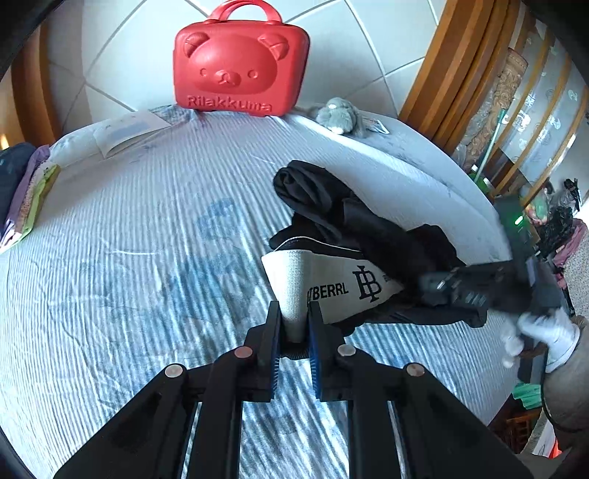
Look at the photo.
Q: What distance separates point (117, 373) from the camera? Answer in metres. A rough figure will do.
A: 0.15
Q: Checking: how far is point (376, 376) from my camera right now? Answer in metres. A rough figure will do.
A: 0.06
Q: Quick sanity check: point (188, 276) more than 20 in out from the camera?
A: no
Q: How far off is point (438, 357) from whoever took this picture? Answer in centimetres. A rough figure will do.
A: 22
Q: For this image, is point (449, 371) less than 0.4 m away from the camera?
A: yes
